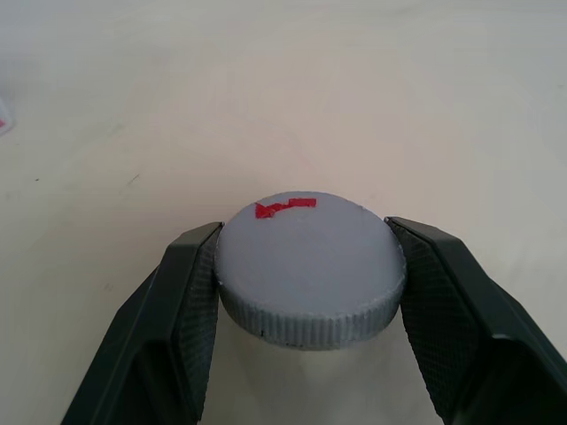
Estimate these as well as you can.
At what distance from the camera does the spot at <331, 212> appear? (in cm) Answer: It's about 9.2 centimetres away.
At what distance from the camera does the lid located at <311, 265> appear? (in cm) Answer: It's about 7.9 centimetres away.
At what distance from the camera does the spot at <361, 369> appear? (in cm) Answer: It's about 8.4 centimetres away.
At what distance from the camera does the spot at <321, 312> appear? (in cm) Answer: It's about 6.8 centimetres away.
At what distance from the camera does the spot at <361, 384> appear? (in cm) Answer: It's about 8.2 centimetres away.
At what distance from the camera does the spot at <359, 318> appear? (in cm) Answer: It's about 6.9 centimetres away.
